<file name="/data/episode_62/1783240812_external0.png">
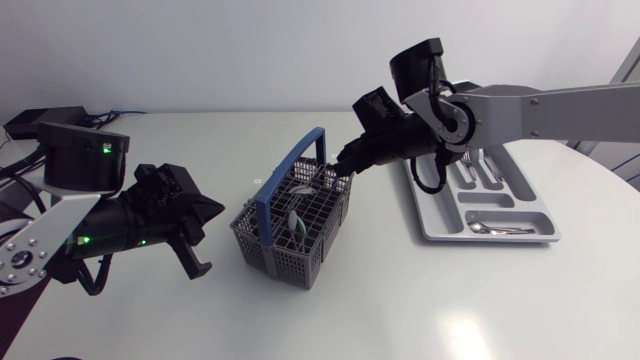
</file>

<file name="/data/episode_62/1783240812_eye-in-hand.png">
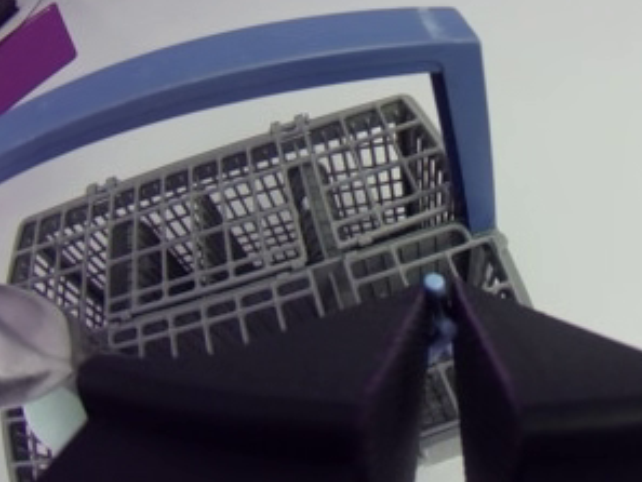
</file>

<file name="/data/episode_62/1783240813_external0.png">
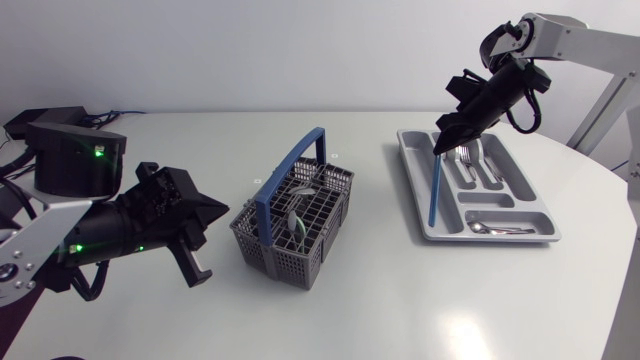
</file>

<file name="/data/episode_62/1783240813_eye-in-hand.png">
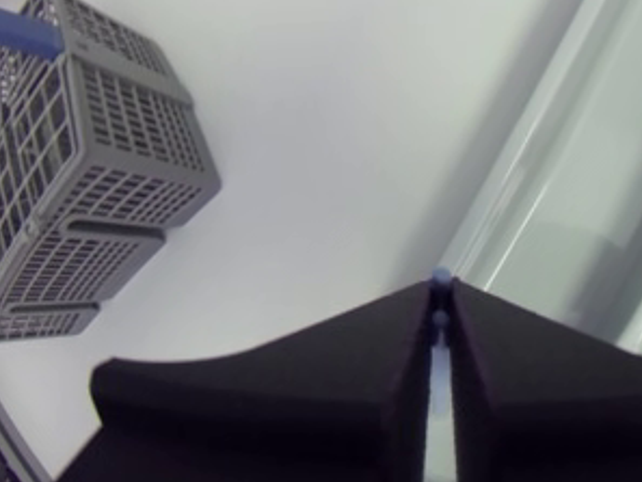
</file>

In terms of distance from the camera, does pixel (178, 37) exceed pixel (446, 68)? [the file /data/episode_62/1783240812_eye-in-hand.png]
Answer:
Yes
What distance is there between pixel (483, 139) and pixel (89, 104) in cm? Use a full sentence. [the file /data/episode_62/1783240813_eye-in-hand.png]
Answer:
A string stretched from pixel (483, 139) to pixel (89, 104) would measure 20.7 centimetres.
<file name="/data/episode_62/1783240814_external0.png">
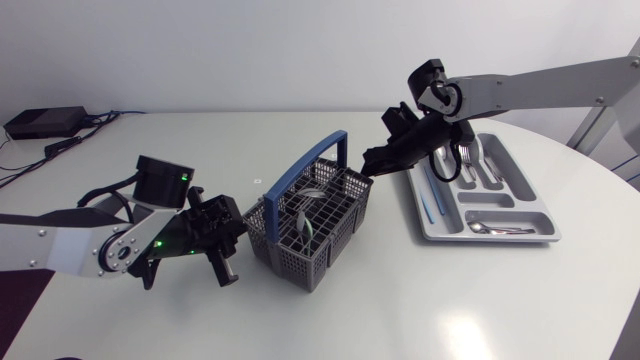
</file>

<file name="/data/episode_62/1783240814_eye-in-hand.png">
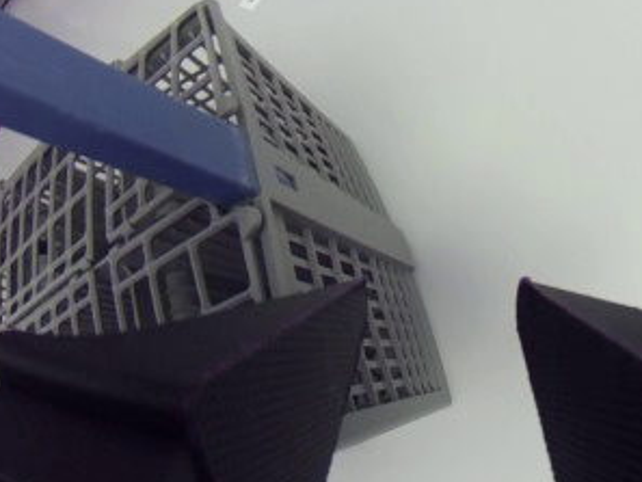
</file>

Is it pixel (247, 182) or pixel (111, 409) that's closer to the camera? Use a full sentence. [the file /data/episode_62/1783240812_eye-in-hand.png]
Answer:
Depth-wise, of pixel (247, 182) and pixel (111, 409), the nearer is pixel (111, 409).
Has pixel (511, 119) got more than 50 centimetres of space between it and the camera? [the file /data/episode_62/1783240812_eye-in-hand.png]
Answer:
No
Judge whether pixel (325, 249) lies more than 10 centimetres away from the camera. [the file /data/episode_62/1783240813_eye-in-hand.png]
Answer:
Yes
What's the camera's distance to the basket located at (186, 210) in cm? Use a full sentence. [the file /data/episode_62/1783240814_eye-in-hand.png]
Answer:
The estimated depth of the basket located at (186, 210) from the camera is 16.9 centimetres.
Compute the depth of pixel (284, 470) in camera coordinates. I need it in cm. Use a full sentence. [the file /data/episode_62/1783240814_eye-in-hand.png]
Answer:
The camera sees pixel (284, 470) at a depth of 8.5 centimetres.
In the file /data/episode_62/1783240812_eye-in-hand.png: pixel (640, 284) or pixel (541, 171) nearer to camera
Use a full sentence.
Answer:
Out of pixel (640, 284) and pixel (541, 171), closest to the camera is pixel (640, 284).
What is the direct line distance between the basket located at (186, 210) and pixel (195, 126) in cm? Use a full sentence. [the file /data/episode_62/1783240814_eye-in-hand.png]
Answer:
A straight line from the basket located at (186, 210) to pixel (195, 126) would be 4.9 centimetres long.
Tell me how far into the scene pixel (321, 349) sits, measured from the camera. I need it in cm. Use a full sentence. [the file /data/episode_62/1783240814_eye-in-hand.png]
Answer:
The distance between the lens and pixel (321, 349) is 10.1 centimetres.
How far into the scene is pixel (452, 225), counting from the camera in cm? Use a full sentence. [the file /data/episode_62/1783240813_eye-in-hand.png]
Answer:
Judging by eye, pixel (452, 225) is 24.9 centimetres from the camera.
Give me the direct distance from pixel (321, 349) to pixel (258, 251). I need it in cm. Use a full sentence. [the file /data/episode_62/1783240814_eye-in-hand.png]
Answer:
The real-world distance between pixel (321, 349) and pixel (258, 251) is approximately 5.3 centimetres.
